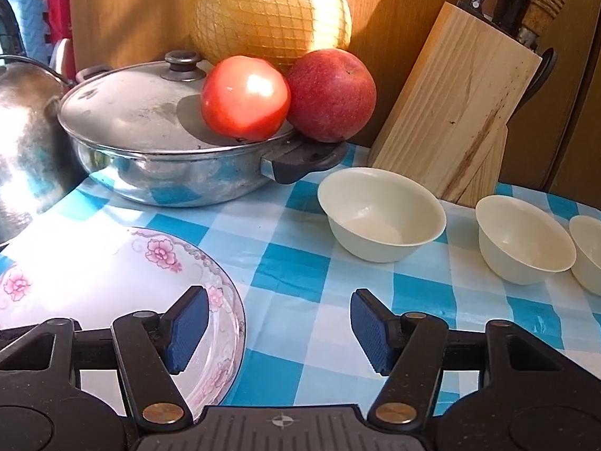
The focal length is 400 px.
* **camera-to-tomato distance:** 276 mm
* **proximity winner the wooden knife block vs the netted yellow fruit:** the netted yellow fruit
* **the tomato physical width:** 68 mm
